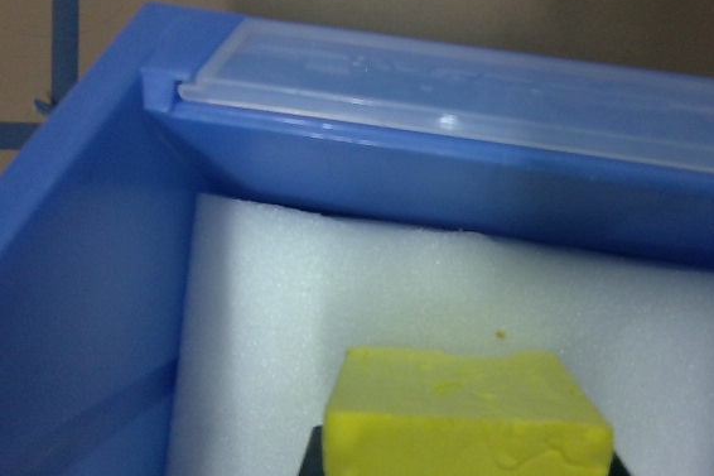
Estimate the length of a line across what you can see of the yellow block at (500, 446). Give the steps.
True size: about 6.0 cm
Edges: (322, 446), (613, 446)
Size in pixels = 613 - 322 = 291 px
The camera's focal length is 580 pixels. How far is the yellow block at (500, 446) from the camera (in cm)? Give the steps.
Depth = focal length * true size / size in pixels = 580 * 6.0 / 291 = 12.0 cm
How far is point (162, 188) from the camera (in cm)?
15.9
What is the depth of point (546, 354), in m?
0.172
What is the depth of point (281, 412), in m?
0.182
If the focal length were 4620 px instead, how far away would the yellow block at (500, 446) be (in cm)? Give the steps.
Depth = focal length * true size / size in pixels = 4620 * 6.0 / 291 = 95.3 cm
